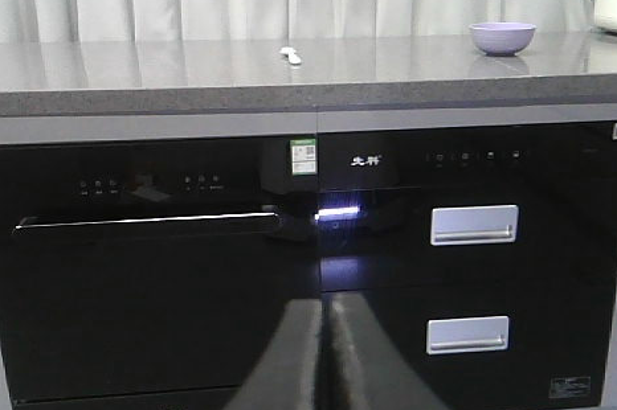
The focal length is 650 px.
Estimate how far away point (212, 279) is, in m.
1.202
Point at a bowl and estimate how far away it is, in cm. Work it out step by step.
Pixel: (499, 39)
Edge pixels: (472, 39), (531, 39)
Span in the image = 531 - 472 = 59 px
True span ≈ 11.6 cm
Distance from the camera = focal length × true span / span in the image = 650 × 11.6 / 59 = 127.8 cm
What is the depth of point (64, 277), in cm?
116.8
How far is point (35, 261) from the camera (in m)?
1.153
